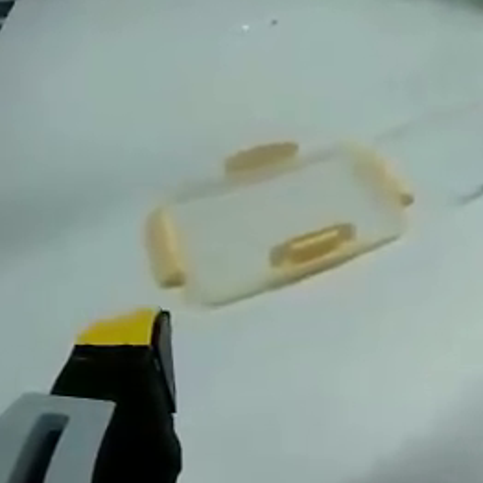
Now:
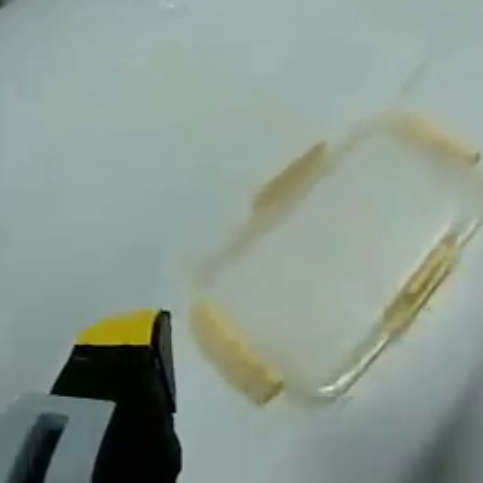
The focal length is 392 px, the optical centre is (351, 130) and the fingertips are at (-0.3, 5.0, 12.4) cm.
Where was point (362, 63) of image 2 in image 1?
[363, 108]
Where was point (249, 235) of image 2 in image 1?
[215, 188]
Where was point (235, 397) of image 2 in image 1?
[149, 276]
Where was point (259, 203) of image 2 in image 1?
[229, 167]
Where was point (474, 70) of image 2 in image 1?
[452, 142]
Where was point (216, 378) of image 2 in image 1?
[145, 260]
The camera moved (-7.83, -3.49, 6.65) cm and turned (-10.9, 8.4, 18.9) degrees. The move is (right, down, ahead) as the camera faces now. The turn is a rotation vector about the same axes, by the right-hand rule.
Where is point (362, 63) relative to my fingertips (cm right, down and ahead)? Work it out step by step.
Match in image 1: (363, 108)
Lens distortion: small
Without the rotation = (363, 108) rotated by (10.9, -8.4, -18.9) degrees = (285, 39)
Disparity in x = 285 − 362 = -77 px
Pixels from centre = 285 − 351 = -66 px
Depth = (focal length × move right − pixels from centre × move ahead) / disparity = (392 × (-7.83) − (-66) × 6.65) / (-77) = (-3069.36 − (-438.9)) / (-77) = -2630.46 / (-77) = 34.2 cm
Right of the camera = (x − centre x) × depth / focal length = (362 − 351) × 34.2 / 392 = 1.0 cm
Down from the camera = (y − centre y) × depth / focal length = (63 − 130) × 34.2 / 392 = -5.8 cm
From the fingertips = (right, down, depth) − fingertips = (1.0, -5.8, 34.2) − (-0.3, 5.0, 12.4) = (1.3, -10.8, 21.8) cm
Would the fingertips close on that exact spot? no
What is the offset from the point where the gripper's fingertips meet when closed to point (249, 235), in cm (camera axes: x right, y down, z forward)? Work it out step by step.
Match in image 1: (215, 188)
Lens distortion: small
Without the rotation = (215, 188) rotated by (10.9, -8.4, -18.9) degrees = (167, 168)
Disparity in x = 167 − 249 = -82 px
Pixels from centre = 167 − 351 = -184 px
Depth = (focal length × move right − pixels from centre × move ahead) / disparity = (392 × (-7.83) − (-184) × 6.65) / (-82) = (-3069.36 − (-1223.6)) / (-82) = -1845.76 / (-82) = 22.5 cm
Right of the camera ≈ -6.1 cm
Down from the camera ≈ 6.3 cm
From the fingertips = (right, down, depth) − fingertips = (-6.1, 6.3, 22.5) − (-0.3, 5.0, 12.4) = (-5.8, 1.3, 10.1) cm
Would the fingertips close on that exact spot? no
